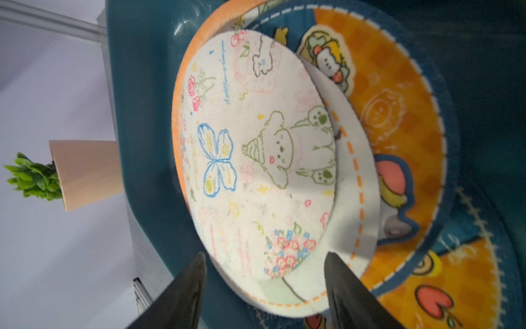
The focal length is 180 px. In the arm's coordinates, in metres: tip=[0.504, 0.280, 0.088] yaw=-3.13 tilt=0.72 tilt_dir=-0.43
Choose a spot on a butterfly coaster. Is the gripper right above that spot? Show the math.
Butterfly coaster: at (256, 148)
Where the gripper would land: (286, 245)
Offset right in the image ≈ -0.024 m
Offset up in the image ≈ 0.053 m
Image right, in the arm's axes = (cos(yaw), sin(yaw)) = (cos(-3.13), sin(-3.13)) = (-1.000, -0.012)
Image up, in the arm's axes = (-sin(yaw), cos(yaw)) = (0.012, -1.000)
Move = offset right * image right + offset up * image up = -0.024 * (-1.000, -0.012) + 0.053 * (0.012, -1.000) = (0.025, -0.053) m
New position = tip + move = (0.504, 0.280) + (0.025, -0.053) = (0.529, 0.227) m
Length of the move = sqrt(0.025^2 + (-0.053)^2) = 0.059 m
Lined up (within 0.02 m)? 0.059 >= 0.02, so no
